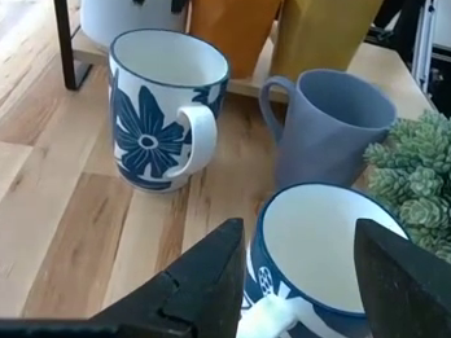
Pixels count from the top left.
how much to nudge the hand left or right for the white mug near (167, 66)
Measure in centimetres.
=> It's 9.0 centimetres to the left.
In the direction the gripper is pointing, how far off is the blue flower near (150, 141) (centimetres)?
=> 19.1 centimetres.
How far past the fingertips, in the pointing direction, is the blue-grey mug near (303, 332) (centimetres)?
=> Roughly 5.7 centimetres ahead of the tips.
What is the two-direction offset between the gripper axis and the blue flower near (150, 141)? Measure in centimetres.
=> The sideways and vertical offset from the gripper's axis to the blue flower near (150, 141) is 9.4 centimetres to the left and 3.1 centimetres down.
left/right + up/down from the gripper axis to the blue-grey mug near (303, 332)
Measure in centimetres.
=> The gripper should go 0.6 centimetres to the right and 8.1 centimetres down.
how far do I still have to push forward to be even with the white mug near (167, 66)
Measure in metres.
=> About 0.243 metres along the axis.
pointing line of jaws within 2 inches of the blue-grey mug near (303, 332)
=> No.
